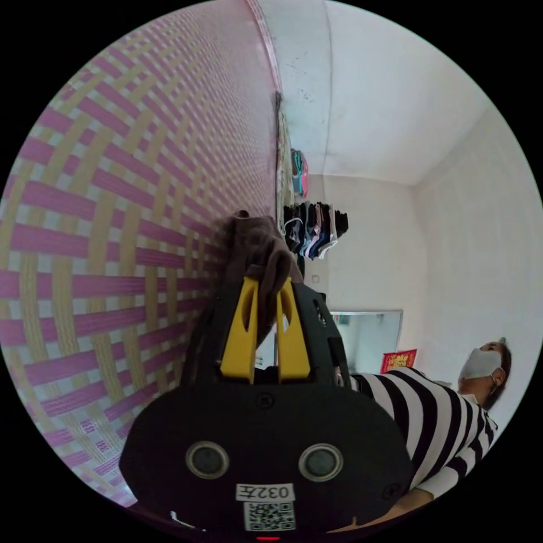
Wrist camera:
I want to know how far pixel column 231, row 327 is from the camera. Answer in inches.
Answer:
3.1 inches
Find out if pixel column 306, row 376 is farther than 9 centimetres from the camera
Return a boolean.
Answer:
false
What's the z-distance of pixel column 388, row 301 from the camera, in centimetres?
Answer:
189.7 centimetres
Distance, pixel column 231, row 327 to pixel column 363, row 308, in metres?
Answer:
2.325 metres
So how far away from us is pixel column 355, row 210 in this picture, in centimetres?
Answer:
196.6 centimetres
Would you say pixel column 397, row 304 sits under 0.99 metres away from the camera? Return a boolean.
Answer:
false
